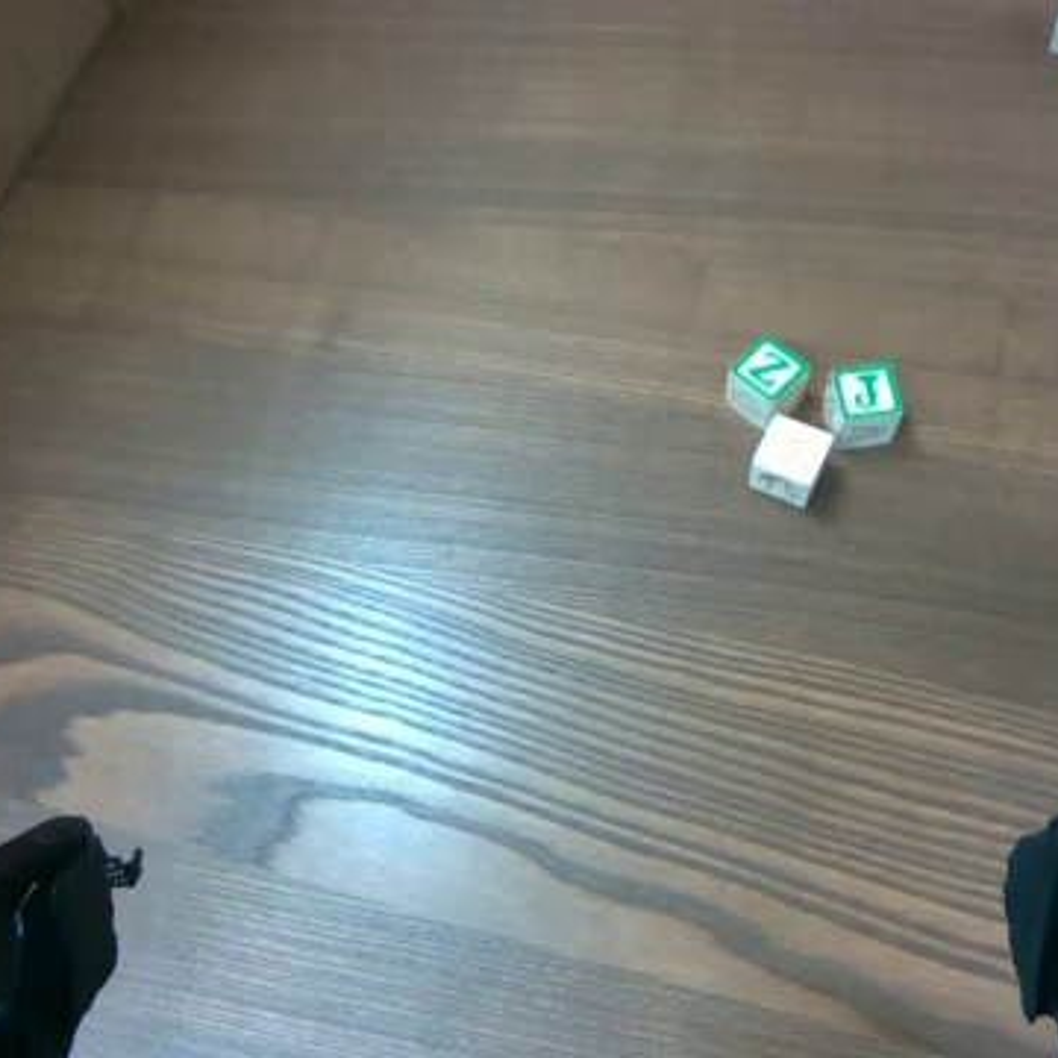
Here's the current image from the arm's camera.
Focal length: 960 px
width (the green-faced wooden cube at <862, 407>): 1.5 inches
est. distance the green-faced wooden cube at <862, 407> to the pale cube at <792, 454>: 1.7 inches
